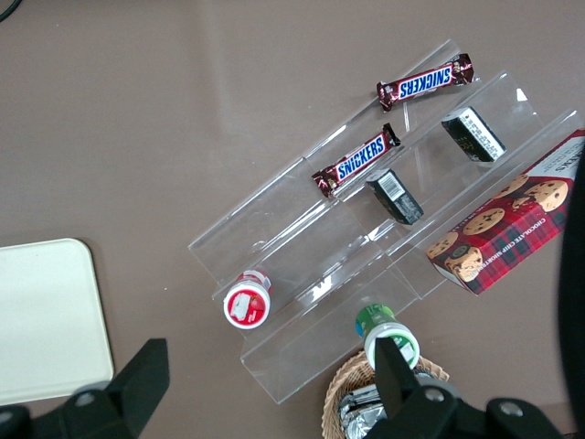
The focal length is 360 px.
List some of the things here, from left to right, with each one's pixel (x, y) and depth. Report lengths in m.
1. white red-lidded container: [247, 304], 0.429 m
2. clear acrylic display rack: [324, 261], 0.590 m
3. chocolate candy bar: [331, 177], 0.499 m
4. wicker basket: [356, 373], 0.602 m
5. chocolate candy bar: [356, 424], 0.542 m
6. chocolate candy bar: [367, 395], 0.567 m
7. white green-lidded container: [374, 321], 0.403 m
8. chocolate candy bar: [387, 187], 0.434 m
9. chocolate candy bar: [459, 70], 0.513 m
10. chocolate candy bar: [464, 125], 0.425 m
11. red cookie box: [528, 212], 0.374 m

